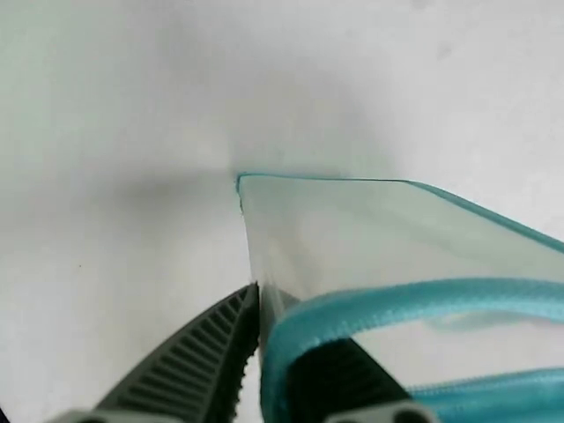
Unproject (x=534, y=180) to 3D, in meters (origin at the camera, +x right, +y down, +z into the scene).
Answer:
(0.214, -0.028, 0.340)

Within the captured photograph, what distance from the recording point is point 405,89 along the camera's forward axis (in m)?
0.34

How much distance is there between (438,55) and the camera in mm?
347

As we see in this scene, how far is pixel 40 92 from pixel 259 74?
16.9 centimetres

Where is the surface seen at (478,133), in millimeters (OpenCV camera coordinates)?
(166, -68, 341)

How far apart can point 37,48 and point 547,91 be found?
0.43 m

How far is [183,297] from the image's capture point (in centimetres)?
29.4

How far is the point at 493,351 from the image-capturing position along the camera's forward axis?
1.033ft

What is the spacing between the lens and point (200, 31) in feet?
1.07

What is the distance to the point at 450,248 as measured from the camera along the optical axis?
284mm

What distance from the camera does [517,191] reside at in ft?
1.10

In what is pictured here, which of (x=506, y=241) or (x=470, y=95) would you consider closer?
(x=506, y=241)

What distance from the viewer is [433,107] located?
1.115ft

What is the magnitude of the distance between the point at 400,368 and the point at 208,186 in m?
0.20

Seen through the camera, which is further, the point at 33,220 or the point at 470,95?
the point at 470,95

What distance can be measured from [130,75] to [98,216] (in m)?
0.11

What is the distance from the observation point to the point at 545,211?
0.34 m

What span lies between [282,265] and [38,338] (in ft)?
0.59

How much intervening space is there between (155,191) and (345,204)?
0.14 meters

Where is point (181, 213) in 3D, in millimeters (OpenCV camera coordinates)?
(-77, 0, 304)

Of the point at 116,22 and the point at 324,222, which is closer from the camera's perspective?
the point at 324,222
